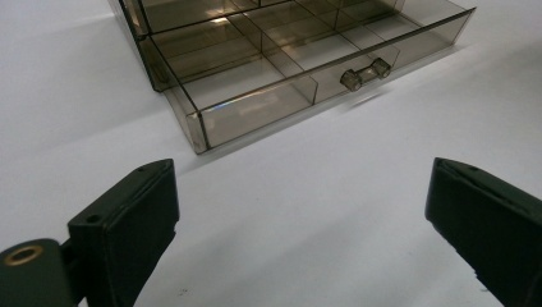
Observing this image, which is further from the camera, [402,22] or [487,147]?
[402,22]

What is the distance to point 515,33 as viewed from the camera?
0.244 m

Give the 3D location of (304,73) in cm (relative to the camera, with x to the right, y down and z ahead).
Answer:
(1.8, -4.4, 15.3)

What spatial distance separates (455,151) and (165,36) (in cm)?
18.1

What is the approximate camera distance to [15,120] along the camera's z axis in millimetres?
168

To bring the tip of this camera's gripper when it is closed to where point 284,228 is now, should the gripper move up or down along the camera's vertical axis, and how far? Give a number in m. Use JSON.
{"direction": "down", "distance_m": 0.027}

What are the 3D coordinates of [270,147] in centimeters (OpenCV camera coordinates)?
(-0.1, -0.3, 15.8)

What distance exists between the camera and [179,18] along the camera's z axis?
160 mm

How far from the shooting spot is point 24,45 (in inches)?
8.65

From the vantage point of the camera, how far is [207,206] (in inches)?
5.28

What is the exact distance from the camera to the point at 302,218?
0.430 ft

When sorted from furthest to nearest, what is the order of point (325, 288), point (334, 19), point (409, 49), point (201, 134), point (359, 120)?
point (334, 19) > point (409, 49) > point (359, 120) > point (201, 134) > point (325, 288)

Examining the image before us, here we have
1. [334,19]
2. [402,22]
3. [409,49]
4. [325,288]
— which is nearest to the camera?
[325,288]

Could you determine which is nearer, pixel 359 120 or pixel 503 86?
pixel 359 120

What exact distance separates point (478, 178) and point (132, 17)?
0.547 feet

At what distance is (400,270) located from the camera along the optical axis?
0.382ft

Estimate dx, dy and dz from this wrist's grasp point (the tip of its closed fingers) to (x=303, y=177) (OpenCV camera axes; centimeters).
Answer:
(0.7, 0.5, 3.2)

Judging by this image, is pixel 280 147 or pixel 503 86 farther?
pixel 503 86

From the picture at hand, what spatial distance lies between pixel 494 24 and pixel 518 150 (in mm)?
164

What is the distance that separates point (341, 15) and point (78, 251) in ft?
0.779

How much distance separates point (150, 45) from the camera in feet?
0.527

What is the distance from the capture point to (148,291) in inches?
4.33

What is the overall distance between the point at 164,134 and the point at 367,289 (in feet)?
0.432

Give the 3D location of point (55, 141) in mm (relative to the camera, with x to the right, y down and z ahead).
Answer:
(-124, -7, 158)

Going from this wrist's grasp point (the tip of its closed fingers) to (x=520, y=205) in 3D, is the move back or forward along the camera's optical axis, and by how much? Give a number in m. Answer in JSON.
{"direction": "back", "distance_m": 0.056}

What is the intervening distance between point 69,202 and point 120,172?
0.026m

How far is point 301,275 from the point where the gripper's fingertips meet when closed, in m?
0.043
